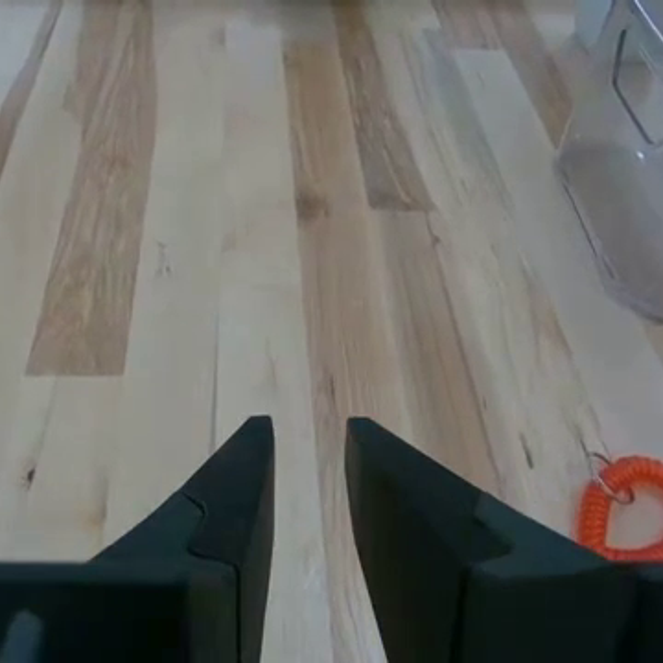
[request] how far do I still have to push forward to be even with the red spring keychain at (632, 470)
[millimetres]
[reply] Roughly 120 mm
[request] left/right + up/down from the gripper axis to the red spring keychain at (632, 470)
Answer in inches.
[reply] 5.9 in to the right / 3.4 in down
